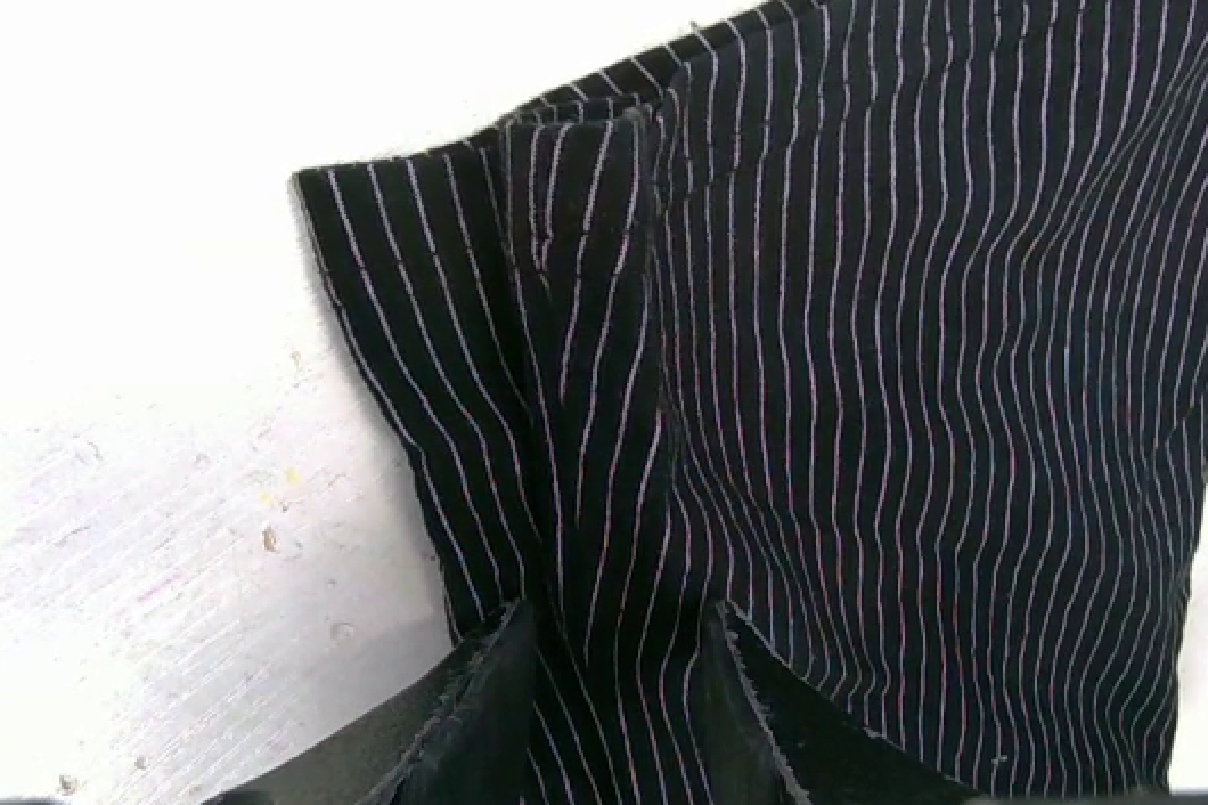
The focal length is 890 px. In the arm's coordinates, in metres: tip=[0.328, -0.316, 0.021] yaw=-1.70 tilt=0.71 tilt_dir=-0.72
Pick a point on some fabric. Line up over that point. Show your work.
Fabric: pixel (814, 320)
Going straight down, the gripper lands at: (609, 599)
Gap right in the picture ~ 0.042 m
Gap up in the picture ~ 0.046 m
Picture right, in the arm's axes = (cos(yaw), sin(yaw)) = (cos(-1.70), sin(-1.70)) = (-0.129, -0.992)
Picture up, in the arm's axes = (-sin(yaw), cos(yaw)) = (0.992, -0.129)
Move = gap right * picture right + gap up * picture up = 0.042 * (-0.129, -0.992) + 0.046 * (0.992, -0.129) = (0.040, -0.048) m
New position = tip + move = (0.328, -0.316) + (0.040, -0.048) = (0.368, -0.364) m
Distance to move = sqrt(0.040**2 + (-0.048)**2) = 0.062 m
Already lined up (within 0.02 m)? 0.062 >= 0.02, so no
